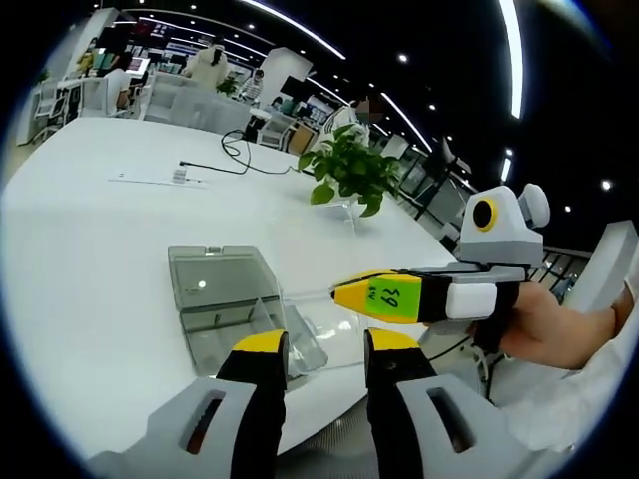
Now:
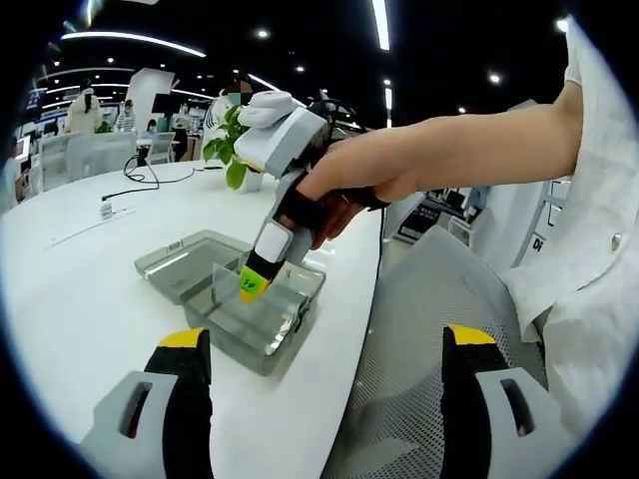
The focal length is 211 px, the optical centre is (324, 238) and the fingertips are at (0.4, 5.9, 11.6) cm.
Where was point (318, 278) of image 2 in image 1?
[323, 359]
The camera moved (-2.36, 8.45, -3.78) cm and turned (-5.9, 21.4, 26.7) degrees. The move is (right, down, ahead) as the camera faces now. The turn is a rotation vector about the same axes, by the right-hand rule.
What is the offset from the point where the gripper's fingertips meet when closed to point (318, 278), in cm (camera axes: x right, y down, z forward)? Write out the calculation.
In image 1: (323, 359)
Lens distortion: too large to triangulate
Estimated depth ≈ 29.1 cm
Right of the camera ≈ -0.9 cm
Down from the camera ≈ 5.7 cm
Offset = (right, down, depth) - fingertips = (-0.9, 5.7, 29.1) - (0.4, 5.9, 11.6) = (-1.3, -0.2, 17.5) cm
Would closing now pinch that exact spot? no
